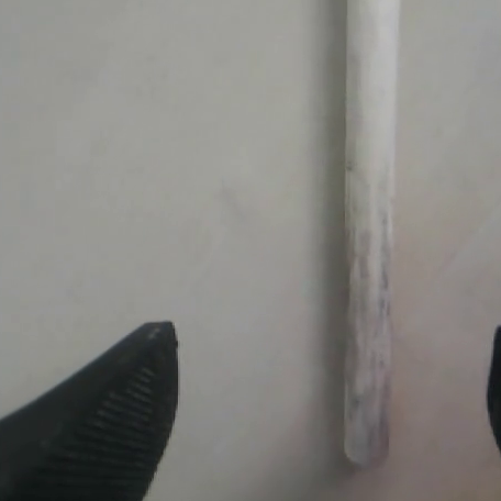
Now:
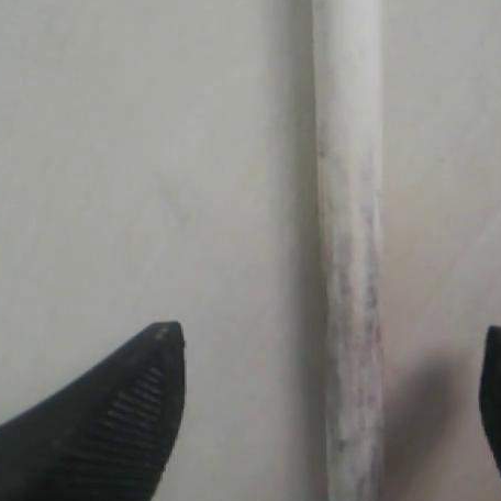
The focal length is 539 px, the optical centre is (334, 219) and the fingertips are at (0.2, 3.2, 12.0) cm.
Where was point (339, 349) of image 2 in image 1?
[357, 322]
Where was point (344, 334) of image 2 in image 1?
[362, 309]
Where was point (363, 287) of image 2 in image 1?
[377, 272]
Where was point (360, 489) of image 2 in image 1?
[371, 441]
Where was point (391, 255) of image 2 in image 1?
[400, 248]
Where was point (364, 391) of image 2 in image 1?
[376, 357]
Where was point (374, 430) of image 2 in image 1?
[383, 389]
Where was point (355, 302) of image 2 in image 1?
[371, 284]
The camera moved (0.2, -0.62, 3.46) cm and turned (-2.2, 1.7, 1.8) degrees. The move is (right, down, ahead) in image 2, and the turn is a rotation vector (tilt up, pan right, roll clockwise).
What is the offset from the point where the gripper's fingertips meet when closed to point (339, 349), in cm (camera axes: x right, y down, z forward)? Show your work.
In image 1: (357, 322)
Lens distortion: small
Without the rotation = (357, 322) rotated by (2.2, -1.7, -1.8) degrees = (344, 300)
Disparity in y = 300 - 349 = -49 px
Pixels from centre = 300 - 219 = 81 px
Depth = (focal length · move down - pixels from centre · move ahead) / disparity = (539 · (-0.62) - 81 · 3.46) / (-49) = (-334.18 - 280.26) / (-49) = -614.44 / (-49) = 12.5 cm
Right of the camera = (x - centre x) · depth / focal length = (339 - 334) · 12.5 / 539 = 0.1 cm
Down from the camera = (y - centre y) · depth / focal length = (349 - 219) · 12.5 / 539 = 3.0 cm
From the fingertips = (right, down, depth) - fingertips = (0.1, 3.0, 12.5) - (0.2, 3.2, 12.0) = (-0.1, -0.2, 0.5) cm
Would the fingertips close on that exact spot? maybe
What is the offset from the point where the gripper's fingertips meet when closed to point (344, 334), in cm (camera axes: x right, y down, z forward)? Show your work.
In image 1: (362, 309)
Lens distortion: small
Without the rotation = (362, 309) rotated by (2.2, -1.7, -1.8) degrees = (348, 287)
Disparity in y = 287 - 334 = -47 px
Pixels from centre = 287 - 219 = 68 px
Depth = (focal length · move down - pixels from centre · move ahead) / disparity = (539 · (-0.62) - 68 · 3.46) / (-47) = (-334.18 - 235.28) / (-47) = -569.46 / (-47) = 12.1 cm
Right of the camera = (x - centre x) · depth / focal length = (344 - 334) · 12.1 / 539 = 0.2 cm
Down from the camera = (y - centre y) · depth / focal length = (334 - 219) · 12.1 / 539 = 2.6 cm
From the fingertips = (right, down, depth) - fingertips = (0.2, 2.6, 12.1) - (0.2, 3.2, 12.0) = (0.0, -0.6, 0.1) cm
Would the fingertips close on that exact spot? yes
